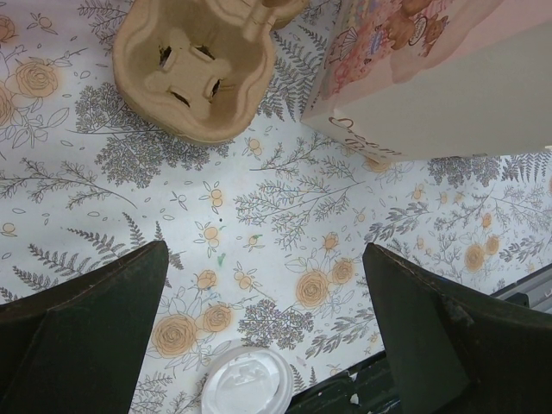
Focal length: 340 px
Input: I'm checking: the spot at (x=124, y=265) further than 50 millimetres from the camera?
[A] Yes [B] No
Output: A
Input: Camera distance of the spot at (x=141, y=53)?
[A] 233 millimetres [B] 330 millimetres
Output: A
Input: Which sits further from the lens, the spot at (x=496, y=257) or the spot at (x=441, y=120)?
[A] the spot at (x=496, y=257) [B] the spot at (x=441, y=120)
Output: A
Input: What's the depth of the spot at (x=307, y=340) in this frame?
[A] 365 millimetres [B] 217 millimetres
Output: A
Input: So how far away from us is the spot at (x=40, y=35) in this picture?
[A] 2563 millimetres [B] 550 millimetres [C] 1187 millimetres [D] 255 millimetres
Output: D
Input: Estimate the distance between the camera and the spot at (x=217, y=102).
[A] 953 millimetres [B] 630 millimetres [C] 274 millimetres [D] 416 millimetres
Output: C
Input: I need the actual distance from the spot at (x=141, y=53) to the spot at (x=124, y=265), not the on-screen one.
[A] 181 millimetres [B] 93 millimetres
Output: A
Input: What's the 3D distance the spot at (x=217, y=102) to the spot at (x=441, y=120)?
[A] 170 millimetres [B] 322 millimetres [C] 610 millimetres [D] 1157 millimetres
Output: A
